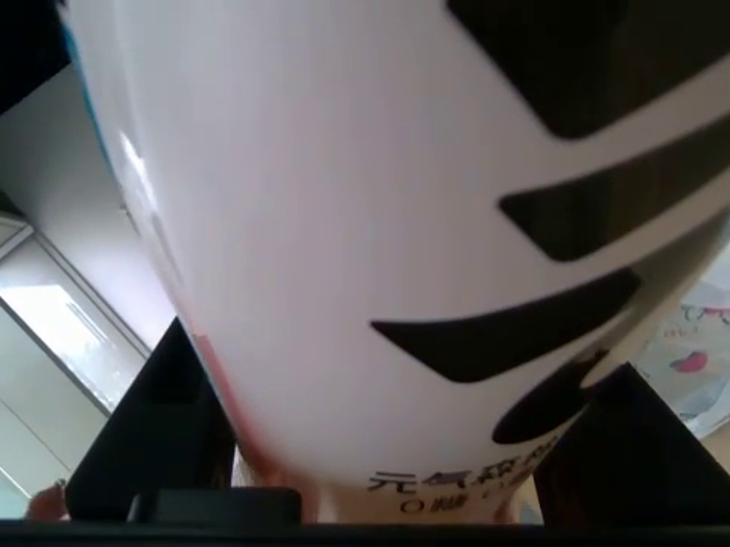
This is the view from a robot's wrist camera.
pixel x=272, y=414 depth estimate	64 mm
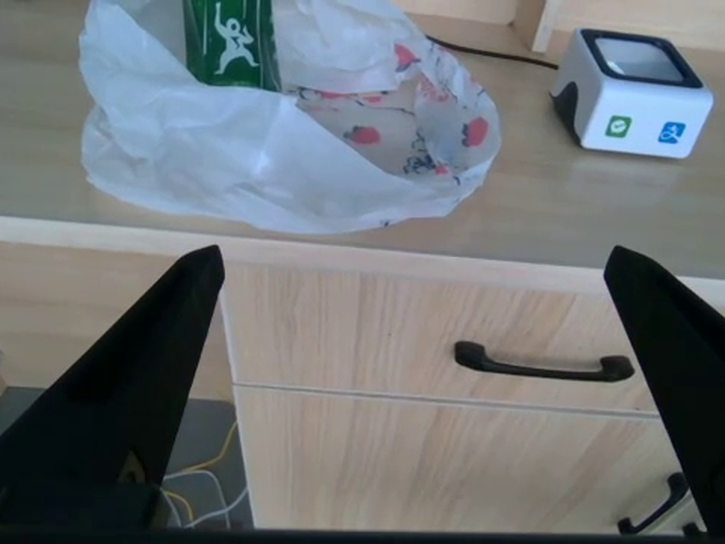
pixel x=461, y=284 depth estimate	301 mm
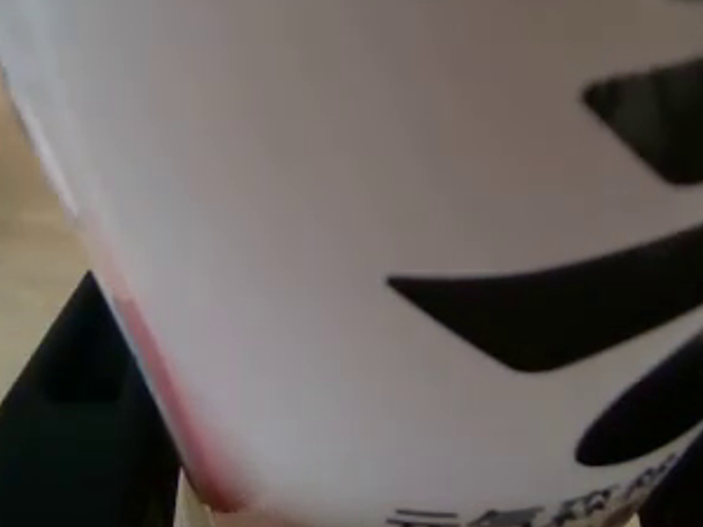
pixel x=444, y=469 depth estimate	67 mm
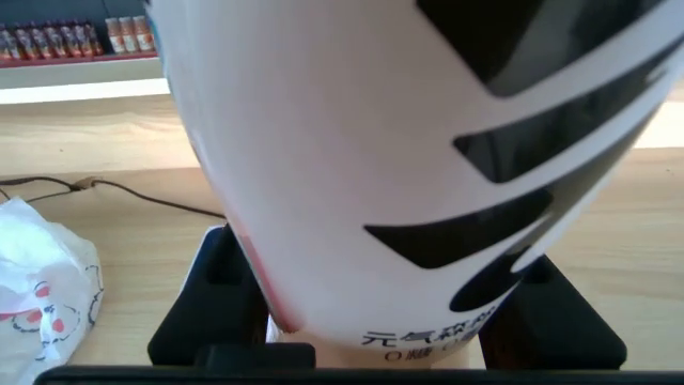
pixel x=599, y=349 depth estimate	66 mm
